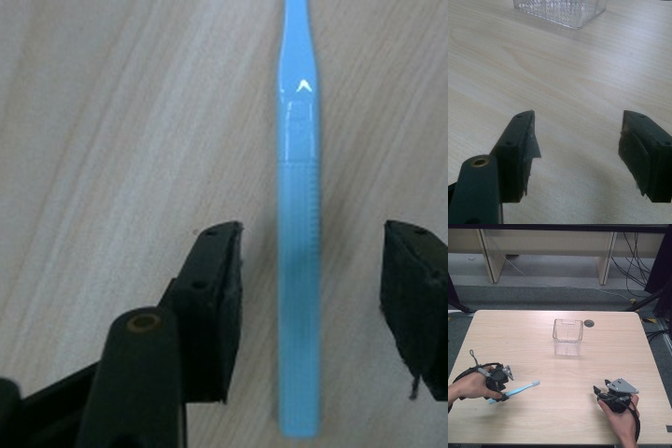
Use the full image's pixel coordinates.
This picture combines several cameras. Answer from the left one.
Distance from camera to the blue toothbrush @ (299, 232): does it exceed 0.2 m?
no

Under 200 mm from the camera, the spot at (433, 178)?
yes

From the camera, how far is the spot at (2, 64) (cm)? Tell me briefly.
The spot at (2, 64) sits 14 cm from the camera.

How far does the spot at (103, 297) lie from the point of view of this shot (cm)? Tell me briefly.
From the lens, the spot at (103, 297) is about 14 cm away.

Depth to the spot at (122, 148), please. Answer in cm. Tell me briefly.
From where the picture was taken, the spot at (122, 148) is about 14 cm away.

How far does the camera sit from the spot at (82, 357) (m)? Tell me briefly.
In camera coordinates, the spot at (82, 357) has a depth of 0.15 m.

